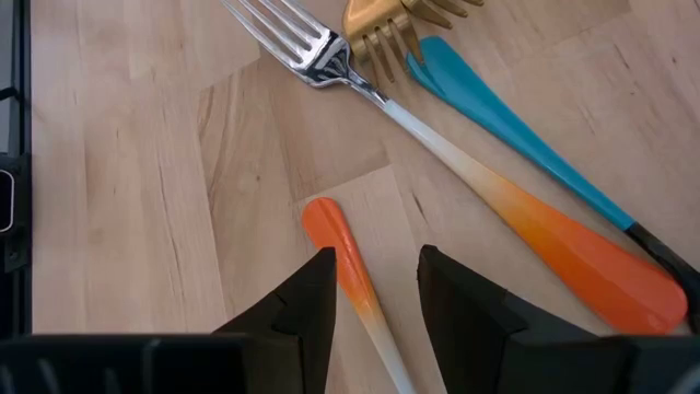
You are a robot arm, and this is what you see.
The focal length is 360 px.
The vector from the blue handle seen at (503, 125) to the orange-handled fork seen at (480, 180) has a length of 2.1 cm.
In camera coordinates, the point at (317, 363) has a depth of 7.3 cm.
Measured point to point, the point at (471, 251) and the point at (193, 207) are 13.3 cm apart.
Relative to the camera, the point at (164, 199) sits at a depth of 18.6 cm.
